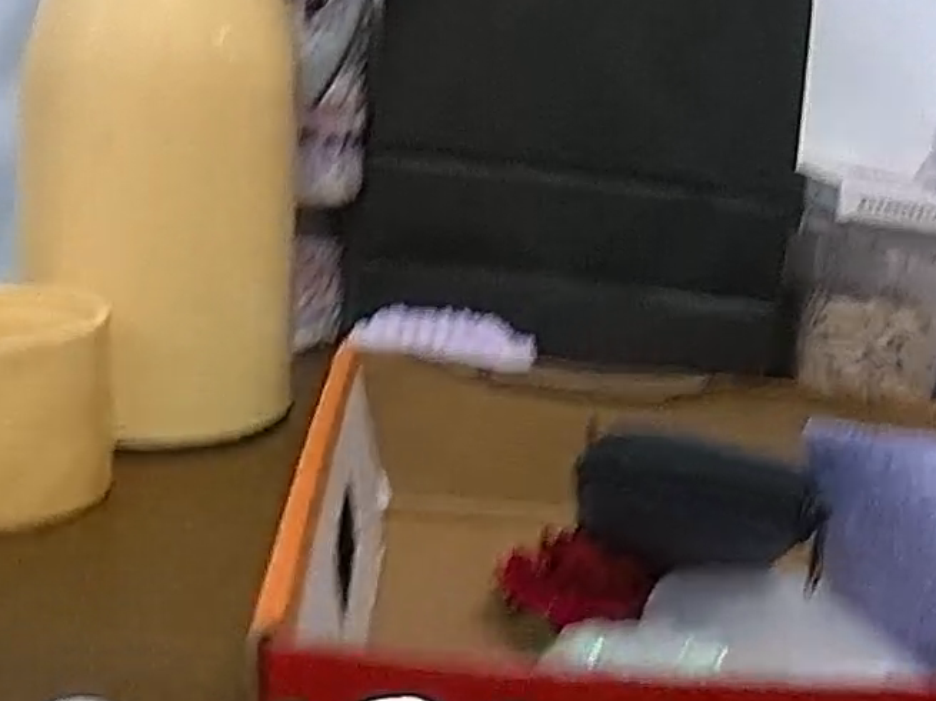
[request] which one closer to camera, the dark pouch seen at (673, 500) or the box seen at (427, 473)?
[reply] dark pouch
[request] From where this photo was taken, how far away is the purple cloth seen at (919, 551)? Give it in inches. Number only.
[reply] 10.6
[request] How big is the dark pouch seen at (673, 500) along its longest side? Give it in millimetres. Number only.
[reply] 68
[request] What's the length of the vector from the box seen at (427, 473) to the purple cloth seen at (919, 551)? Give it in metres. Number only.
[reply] 0.215
